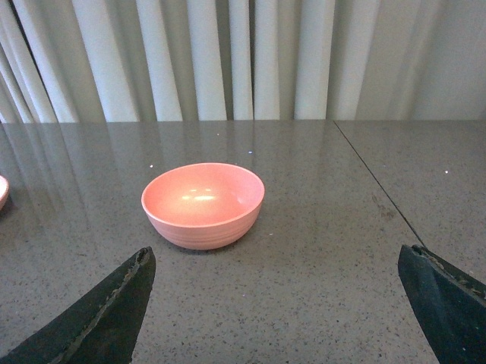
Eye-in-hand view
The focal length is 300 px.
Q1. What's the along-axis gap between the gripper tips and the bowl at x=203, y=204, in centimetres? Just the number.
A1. 24.9

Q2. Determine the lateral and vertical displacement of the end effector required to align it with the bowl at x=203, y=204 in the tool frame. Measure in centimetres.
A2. 6.0 left and 14.6 down

